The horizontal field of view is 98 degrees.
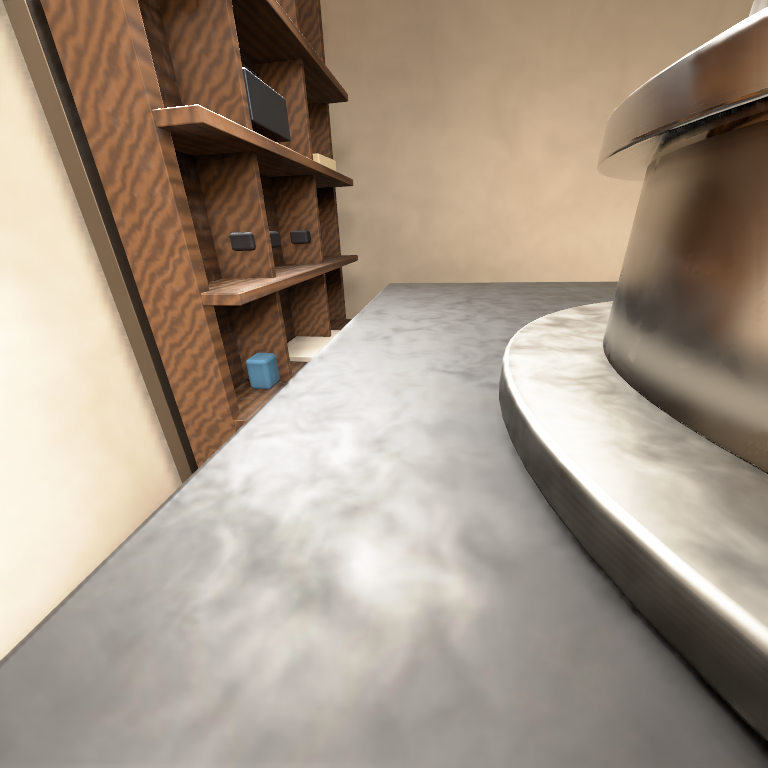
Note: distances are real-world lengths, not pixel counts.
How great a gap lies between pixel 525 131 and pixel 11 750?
2903mm

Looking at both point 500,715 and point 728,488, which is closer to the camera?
point 500,715

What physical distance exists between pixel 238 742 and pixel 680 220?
1.475ft

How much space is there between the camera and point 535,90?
6.767 feet

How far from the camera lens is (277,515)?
0.879 feet

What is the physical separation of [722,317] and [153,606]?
429 millimetres

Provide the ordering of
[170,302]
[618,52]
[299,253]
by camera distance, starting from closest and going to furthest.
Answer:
1. [170,302]
2. [299,253]
3. [618,52]

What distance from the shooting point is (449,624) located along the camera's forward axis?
0.190 m

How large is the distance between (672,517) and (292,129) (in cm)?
183.0

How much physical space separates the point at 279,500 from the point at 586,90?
2.883 meters

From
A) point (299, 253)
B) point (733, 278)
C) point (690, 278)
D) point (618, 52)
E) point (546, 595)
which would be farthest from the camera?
point (618, 52)

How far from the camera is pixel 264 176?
1498 millimetres

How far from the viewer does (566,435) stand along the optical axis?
0.882ft

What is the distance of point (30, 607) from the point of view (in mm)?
835

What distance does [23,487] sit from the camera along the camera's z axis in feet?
2.657

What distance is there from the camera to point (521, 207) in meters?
2.334

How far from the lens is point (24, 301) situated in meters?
0.796

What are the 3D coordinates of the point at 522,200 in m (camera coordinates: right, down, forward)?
(0.963, -1.276, 2.315)

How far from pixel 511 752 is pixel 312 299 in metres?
1.792

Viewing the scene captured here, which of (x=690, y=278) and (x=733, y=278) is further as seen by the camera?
(x=690, y=278)

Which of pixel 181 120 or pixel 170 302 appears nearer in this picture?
pixel 181 120

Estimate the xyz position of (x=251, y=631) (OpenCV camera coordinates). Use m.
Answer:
(-0.076, 0.142, 0.191)

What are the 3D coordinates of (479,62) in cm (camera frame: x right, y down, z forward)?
(58.9, -198.2, 205.2)
